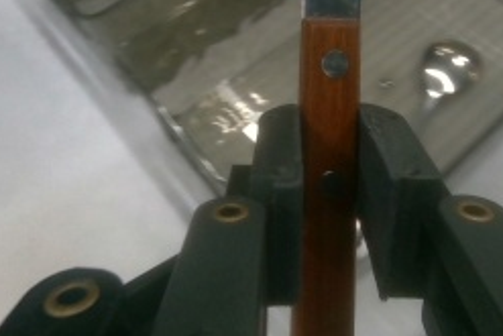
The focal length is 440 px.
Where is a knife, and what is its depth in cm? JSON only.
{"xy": [322, 108], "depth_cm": 8.7}
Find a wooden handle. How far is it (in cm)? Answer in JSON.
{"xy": [322, 314], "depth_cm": 8.8}
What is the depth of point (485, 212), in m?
0.068
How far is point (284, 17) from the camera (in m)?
0.327
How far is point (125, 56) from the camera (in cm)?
22.4
